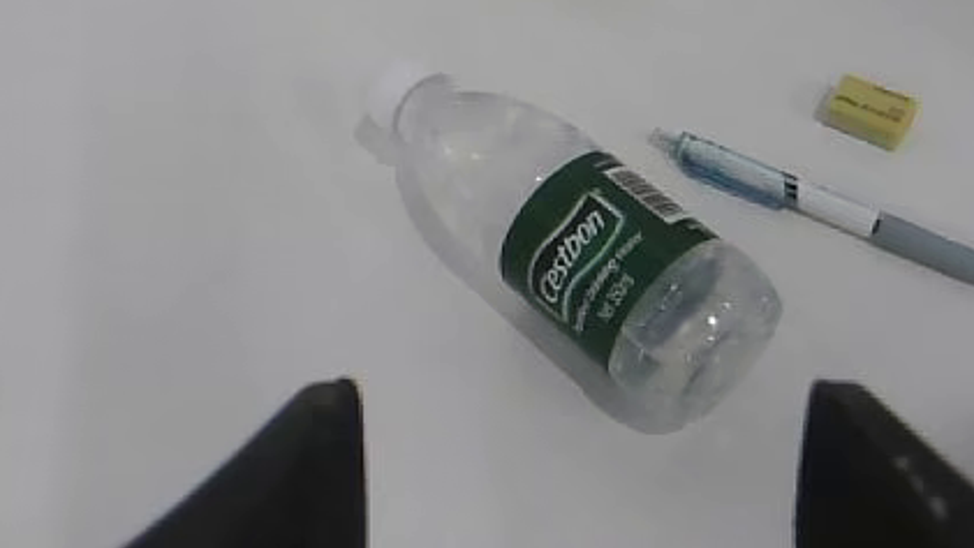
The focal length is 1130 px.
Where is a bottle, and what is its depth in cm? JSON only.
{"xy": [658, 299], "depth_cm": 35.2}
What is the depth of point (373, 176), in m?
0.455
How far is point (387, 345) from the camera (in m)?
0.403
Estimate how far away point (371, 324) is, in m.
0.409
